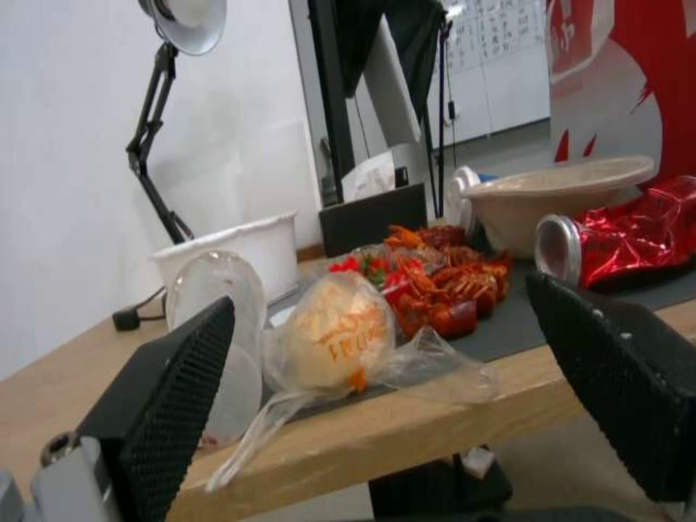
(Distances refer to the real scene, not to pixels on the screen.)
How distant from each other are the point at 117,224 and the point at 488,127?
2.489 m

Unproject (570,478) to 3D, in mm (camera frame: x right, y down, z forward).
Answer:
(715, 513, 1147)

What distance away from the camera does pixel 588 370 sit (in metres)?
0.091

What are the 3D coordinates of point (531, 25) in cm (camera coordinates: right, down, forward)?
(131.3, -131.6, 253.7)

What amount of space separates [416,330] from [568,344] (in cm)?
18.8

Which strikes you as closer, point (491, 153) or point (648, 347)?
point (648, 347)

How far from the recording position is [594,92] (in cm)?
50.9

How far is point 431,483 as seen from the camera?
1.147m

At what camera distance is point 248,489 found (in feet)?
0.663

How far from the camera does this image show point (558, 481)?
114.6cm

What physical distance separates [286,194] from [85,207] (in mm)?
474

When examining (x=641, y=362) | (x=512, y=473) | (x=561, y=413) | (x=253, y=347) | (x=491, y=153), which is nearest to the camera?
(x=641, y=362)

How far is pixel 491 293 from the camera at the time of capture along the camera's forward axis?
29.2cm

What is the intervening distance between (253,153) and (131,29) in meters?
0.342

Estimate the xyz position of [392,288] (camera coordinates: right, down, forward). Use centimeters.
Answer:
(4.0, 1.5, 33.5)

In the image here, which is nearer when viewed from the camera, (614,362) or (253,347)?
(614,362)

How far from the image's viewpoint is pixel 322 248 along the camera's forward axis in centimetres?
81.6

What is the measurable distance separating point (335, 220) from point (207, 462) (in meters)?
0.549

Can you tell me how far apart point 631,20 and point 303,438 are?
21.18 inches

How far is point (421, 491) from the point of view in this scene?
44.67 inches

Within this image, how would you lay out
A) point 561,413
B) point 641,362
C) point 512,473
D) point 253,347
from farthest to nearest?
point 512,473 > point 253,347 > point 561,413 > point 641,362

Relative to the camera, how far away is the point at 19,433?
1.078ft

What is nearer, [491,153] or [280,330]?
[280,330]
